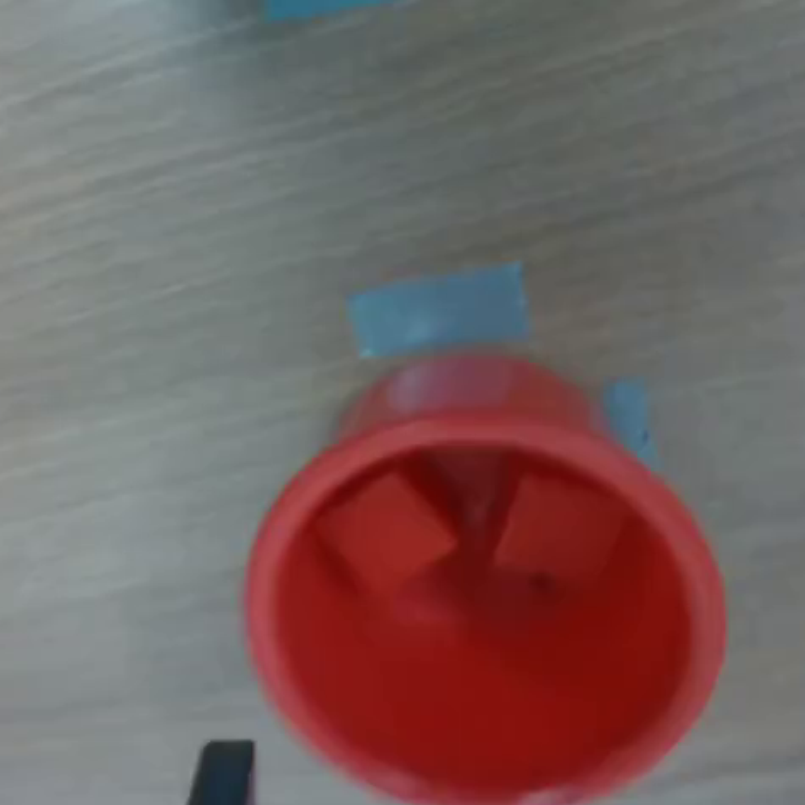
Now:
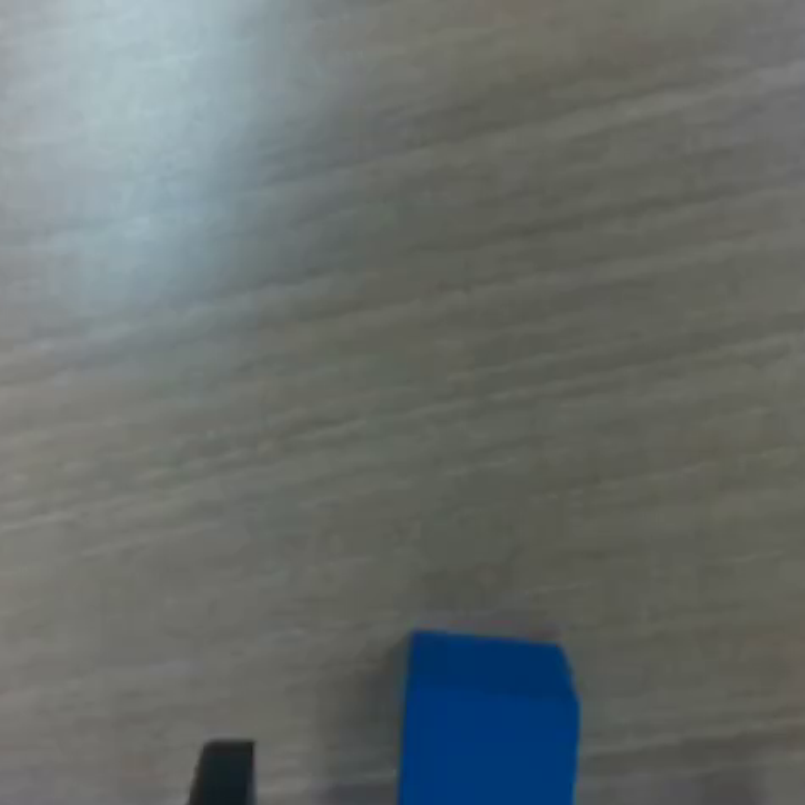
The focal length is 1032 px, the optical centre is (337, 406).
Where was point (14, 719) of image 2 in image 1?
out of view
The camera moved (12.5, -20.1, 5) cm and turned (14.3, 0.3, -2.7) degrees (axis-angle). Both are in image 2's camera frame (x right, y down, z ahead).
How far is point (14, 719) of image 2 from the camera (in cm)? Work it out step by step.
Same point in image 1: out of view, so can't triangulate
Depth by eye ≈ 18.8 cm
